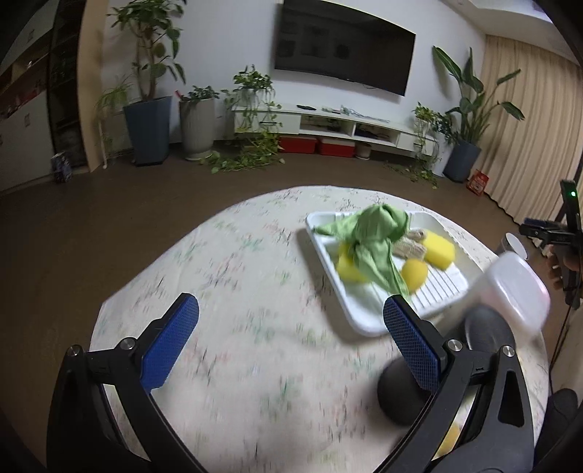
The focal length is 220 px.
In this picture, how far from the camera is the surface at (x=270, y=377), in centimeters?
approximately 17.0 centimeters
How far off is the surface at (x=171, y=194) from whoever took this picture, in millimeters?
approximately 1231 millimeters
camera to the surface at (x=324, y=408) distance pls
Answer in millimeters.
approximately 150 millimeters
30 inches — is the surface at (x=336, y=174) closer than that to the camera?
no
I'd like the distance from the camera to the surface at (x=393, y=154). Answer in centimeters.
approximately 213.2 centimeters
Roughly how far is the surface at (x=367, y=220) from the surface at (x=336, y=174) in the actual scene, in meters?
approximately 1.507 meters
